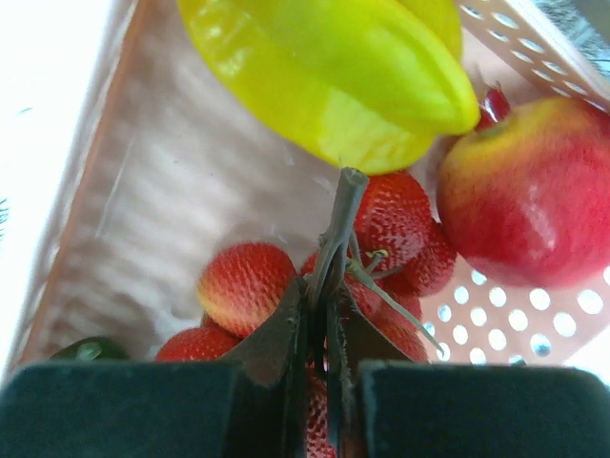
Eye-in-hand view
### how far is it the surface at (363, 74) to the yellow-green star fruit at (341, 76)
approximately 0.2 in

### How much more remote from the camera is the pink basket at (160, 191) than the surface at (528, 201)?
approximately 1.0 in

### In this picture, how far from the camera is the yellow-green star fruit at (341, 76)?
approximately 4.1 in

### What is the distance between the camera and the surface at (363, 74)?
approximately 4.0 in

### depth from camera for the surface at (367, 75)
approximately 4.0 in

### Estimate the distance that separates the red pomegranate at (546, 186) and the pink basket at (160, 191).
approximately 5.5 in

